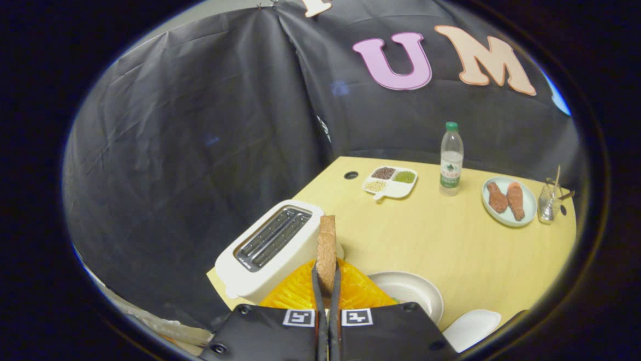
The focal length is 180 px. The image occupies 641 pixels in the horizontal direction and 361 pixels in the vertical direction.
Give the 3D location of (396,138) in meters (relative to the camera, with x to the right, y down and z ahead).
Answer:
(0.328, -0.215, 0.711)

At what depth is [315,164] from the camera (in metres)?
0.92

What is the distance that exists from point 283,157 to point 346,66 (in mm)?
567

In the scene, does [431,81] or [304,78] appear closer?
[431,81]

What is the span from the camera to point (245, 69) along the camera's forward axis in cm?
60.4

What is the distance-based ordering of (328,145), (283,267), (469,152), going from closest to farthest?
(283,267) → (469,152) → (328,145)

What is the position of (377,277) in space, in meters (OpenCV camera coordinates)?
(0.101, 0.199, 0.267)

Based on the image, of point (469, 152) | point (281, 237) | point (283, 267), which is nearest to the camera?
point (283, 267)

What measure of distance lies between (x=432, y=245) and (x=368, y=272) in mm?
155

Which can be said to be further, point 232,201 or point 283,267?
point 232,201

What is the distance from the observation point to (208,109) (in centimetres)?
56.2

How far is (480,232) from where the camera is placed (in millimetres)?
274

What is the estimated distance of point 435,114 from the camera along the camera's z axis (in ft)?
1.72

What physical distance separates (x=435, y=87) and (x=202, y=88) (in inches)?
34.87

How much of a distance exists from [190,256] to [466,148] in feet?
4.07

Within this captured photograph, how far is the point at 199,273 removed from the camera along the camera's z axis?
569 mm

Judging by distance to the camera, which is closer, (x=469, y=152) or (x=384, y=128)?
(x=469, y=152)

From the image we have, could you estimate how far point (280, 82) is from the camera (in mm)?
705

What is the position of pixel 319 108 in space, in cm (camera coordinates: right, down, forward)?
(-1.0, -40.8, 81.7)

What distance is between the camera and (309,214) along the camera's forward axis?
0.941 ft

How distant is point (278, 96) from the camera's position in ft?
2.41

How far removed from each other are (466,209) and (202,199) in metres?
0.89

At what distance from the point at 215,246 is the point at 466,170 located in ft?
3.50
